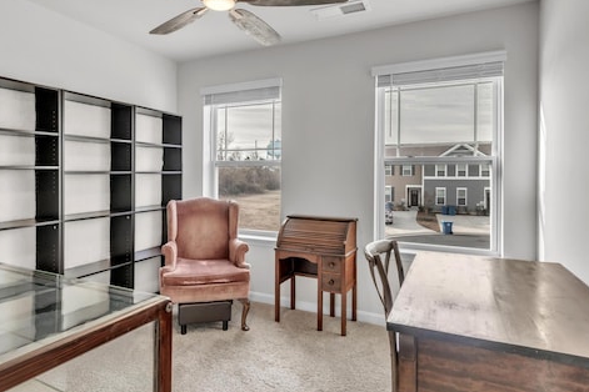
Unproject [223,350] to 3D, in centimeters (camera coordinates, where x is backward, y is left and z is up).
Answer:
(-280, 54, -114)

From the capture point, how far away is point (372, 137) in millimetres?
3421

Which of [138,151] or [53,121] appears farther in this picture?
[138,151]

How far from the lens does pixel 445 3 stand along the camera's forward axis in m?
2.86

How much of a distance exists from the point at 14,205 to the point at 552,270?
348cm

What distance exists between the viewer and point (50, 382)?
134cm

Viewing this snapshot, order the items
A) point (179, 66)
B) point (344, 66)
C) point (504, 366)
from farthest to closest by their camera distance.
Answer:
point (179, 66)
point (344, 66)
point (504, 366)

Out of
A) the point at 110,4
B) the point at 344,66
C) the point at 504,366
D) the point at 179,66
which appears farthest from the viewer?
the point at 179,66

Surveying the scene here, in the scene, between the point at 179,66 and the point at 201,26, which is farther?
the point at 179,66

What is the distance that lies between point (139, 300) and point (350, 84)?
2.96 meters

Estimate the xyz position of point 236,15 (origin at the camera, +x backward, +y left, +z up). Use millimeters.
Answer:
(-2061, 333, 1036)

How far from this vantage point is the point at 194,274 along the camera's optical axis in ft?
9.84

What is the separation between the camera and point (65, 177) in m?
3.03

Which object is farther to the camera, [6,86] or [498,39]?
[498,39]

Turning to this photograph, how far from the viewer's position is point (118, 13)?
9.35 feet

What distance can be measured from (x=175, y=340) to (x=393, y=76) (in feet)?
9.41

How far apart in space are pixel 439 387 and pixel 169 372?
84 centimetres

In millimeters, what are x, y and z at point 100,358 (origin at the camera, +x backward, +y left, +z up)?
(-1355, 721, -602)

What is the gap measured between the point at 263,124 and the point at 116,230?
1.83 metres

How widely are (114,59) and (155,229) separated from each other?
5.87 ft

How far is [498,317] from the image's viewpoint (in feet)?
4.46

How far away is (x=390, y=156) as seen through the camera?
3461 mm

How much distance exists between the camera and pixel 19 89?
257 cm
